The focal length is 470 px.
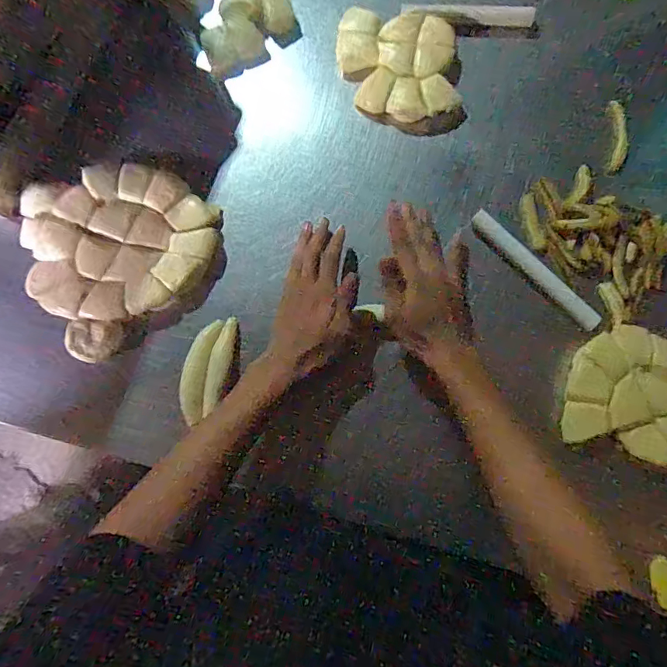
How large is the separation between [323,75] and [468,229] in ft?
0.883

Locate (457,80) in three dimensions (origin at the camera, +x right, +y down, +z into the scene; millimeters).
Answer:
(156, -320, 564)

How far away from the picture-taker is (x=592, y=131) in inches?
21.47

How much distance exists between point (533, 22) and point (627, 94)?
0.493 feet

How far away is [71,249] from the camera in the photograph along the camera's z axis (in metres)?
0.535

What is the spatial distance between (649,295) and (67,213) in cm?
66.4

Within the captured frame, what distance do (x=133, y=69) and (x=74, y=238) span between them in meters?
0.212

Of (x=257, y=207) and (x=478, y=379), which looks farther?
(x=257, y=207)

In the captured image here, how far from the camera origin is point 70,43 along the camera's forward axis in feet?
1.696

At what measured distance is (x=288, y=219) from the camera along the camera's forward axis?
0.563m

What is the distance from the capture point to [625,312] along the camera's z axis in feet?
1.683

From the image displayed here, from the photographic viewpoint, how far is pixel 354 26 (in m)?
0.567

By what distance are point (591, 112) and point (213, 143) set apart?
1.535ft

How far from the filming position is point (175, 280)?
0.534m

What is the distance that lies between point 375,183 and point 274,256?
15.2 cm

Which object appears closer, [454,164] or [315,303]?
[315,303]

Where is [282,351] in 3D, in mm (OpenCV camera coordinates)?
(-48, 16, 469)

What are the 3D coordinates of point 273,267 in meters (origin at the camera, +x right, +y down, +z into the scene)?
(-0.070, -0.080, 0.562)

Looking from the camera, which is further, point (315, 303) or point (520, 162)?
point (520, 162)

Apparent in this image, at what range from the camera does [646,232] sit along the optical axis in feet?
1.697

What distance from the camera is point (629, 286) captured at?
20.43 inches
